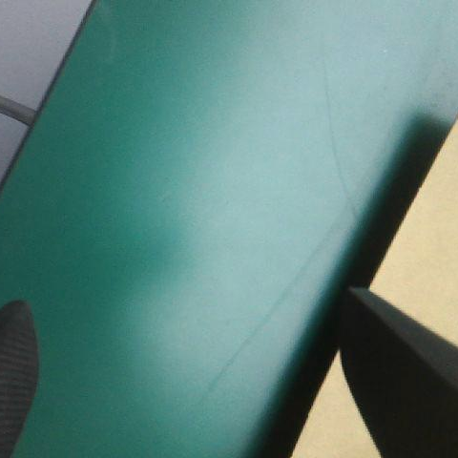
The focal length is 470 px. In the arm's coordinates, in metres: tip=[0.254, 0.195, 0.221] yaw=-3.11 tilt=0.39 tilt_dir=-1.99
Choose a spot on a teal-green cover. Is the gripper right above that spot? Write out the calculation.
Teal-green cover: at (177, 215)
Spot straight below the gripper: (140, 260)
Error right in the image ≈ 0.022 m
Error up in the image ≈ 0.024 m
Image right, in the arm's axes = (cos(yaw), sin(yaw)) = (cos(-3.11), sin(-3.11)) = (-1.000, -0.032)
Image up, in the arm's axes = (-sin(yaw), cos(yaw)) = (0.032, -1.000)
Move = error right · image right + error up · image up = 0.022 · (-1.000, -0.032) + 0.024 · (0.032, -1.000) = (-0.021, -0.025) m
Target = tip + move = (0.254, 0.195) + (-0.021, -0.025) = (0.233, 0.170) m
Length of the move = √((-0.021)² + (-0.025)²) = 0.033 m
Lined up (within 0.02 m)? 0.033 ≥ 0.02, so no
